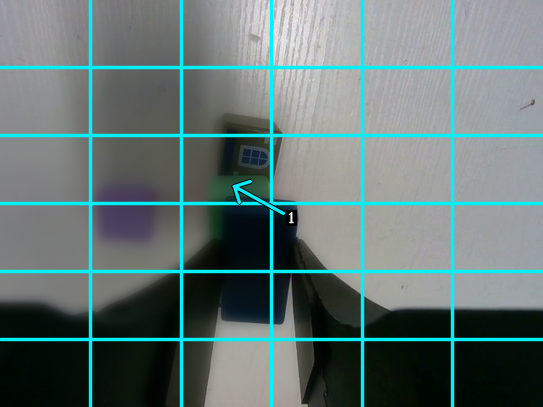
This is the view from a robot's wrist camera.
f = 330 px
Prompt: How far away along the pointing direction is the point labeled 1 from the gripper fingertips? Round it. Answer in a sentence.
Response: The point labeled 1 lies ahead of the gripper tips, along the gripper axis, by 0.03 meters.

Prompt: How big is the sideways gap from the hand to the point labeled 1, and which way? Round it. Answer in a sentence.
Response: The left/right displacement of the point labeled 1 relative to the tool tip is 0.01 meters left.

